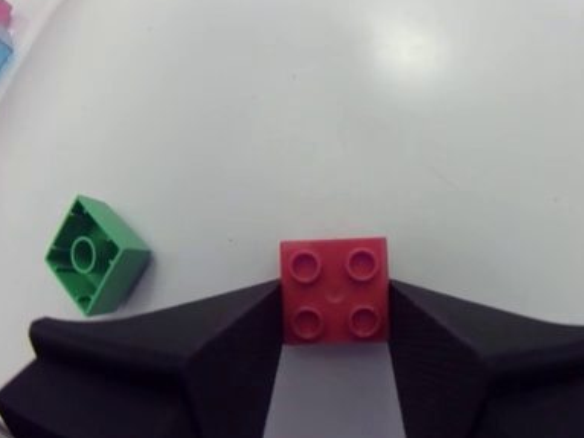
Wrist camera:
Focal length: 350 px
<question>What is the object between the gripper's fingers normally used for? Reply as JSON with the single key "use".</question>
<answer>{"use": "building toy structures by snapping it together with other pieces"}</answer>
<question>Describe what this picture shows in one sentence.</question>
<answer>Two black gripper fingers are on either side of a red toy brick with four studs, while a green toy brick lies on its side to the left on a white surface.</answer>
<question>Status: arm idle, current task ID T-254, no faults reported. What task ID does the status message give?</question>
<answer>T-254</answer>
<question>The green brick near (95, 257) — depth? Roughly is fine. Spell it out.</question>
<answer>four inches</answer>
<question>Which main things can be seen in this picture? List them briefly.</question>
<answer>Red toy brick, green toy brick, black gripper fingers, white surface</answer>
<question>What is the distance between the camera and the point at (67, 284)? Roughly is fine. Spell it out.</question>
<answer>four inches</answer>
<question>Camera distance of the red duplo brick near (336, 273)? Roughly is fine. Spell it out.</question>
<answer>four inches</answer>
